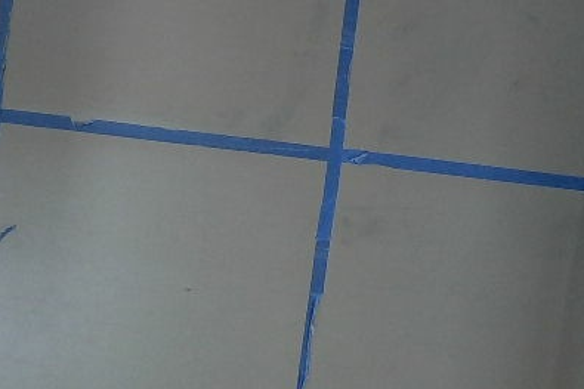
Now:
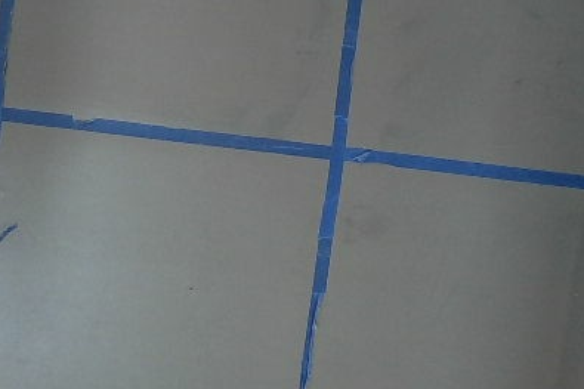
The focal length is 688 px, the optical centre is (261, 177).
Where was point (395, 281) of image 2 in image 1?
[392, 282]
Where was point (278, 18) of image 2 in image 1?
[276, 20]
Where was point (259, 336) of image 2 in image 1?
[257, 337]
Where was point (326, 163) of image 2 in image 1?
[323, 165]
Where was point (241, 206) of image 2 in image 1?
[239, 207]
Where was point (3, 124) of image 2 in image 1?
[2, 126]
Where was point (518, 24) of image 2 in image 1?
[515, 26]
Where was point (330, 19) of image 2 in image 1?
[328, 21]
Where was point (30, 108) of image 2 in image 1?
[28, 110]
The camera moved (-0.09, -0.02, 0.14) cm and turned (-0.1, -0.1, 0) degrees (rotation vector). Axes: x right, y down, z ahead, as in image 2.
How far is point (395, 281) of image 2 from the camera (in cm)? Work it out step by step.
Same point in image 1: (392, 282)
Lens distortion: small
Without the rotation = (392, 282) rotated by (0.1, 0.1, 0) degrees = (393, 281)
Parallax in x = 393 - 395 = -2 px, too small to triangulate
Depth: about 49.9 cm
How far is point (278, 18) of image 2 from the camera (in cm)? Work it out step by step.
Same point in image 1: (276, 20)
Lens distortion: small
Without the rotation = (276, 20) rotated by (0.1, 0.1, 0) degrees = (277, 19)
Parallax in x = 277 - 278 = -1 px, too small to triangulate
Depth: about 48.7 cm
